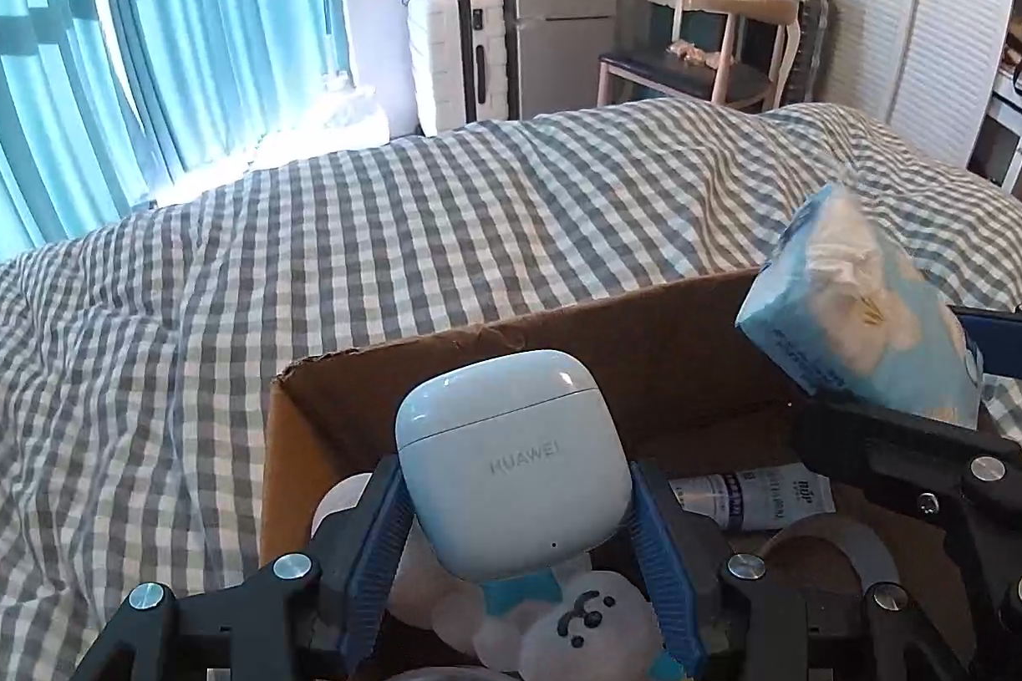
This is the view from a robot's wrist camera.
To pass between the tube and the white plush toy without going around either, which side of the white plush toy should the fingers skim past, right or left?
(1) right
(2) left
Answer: (1) right
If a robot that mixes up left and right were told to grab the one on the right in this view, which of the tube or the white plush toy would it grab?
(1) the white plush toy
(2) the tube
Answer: (1) the white plush toy
